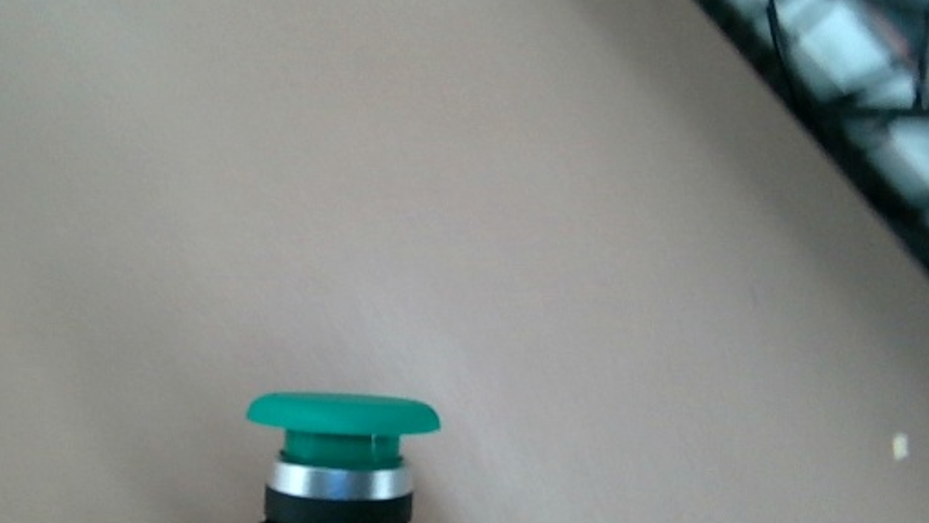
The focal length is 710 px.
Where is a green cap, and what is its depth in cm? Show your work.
Pixel: (345, 414)
Endpoints: (341, 466), (344, 395)
Span in the image = √((344 − 341)² + (466 − 395)²) = 71 px
Physical span ≈ 1.3 cm
Distance = focal length × physical span ÷ span in the image = 710 × 1.3 ÷ 71 = 13.0 cm
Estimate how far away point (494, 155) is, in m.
0.290
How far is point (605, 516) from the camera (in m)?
0.269
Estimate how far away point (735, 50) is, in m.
0.299
